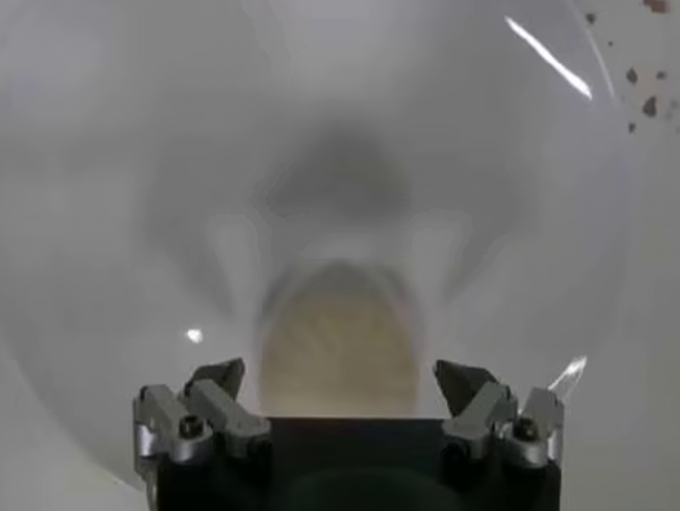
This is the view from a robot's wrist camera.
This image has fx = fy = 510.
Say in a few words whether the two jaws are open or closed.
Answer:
open, spread apart
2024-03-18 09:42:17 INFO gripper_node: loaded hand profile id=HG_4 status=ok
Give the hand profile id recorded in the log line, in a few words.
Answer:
HG_4
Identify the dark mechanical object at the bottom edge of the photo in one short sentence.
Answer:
It is a robot gripper with a black body and grey metal fingers.
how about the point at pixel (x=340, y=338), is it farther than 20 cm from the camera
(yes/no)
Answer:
Yes
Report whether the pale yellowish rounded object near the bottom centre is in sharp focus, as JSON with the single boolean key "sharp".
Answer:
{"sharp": false}
